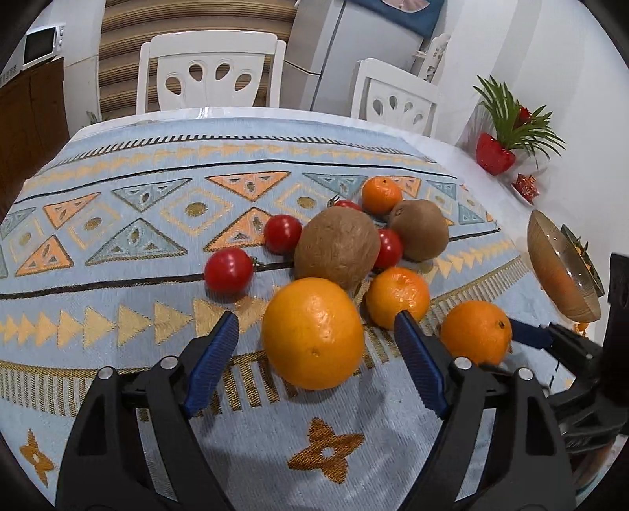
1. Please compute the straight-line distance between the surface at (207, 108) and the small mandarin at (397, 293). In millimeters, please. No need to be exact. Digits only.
460
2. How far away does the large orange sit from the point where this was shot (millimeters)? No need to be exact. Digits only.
93
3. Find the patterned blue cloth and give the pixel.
(117, 219)
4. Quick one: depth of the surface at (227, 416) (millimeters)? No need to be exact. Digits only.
98
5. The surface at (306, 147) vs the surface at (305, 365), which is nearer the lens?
surface at (305, 365)
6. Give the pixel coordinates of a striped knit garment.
not in this picture
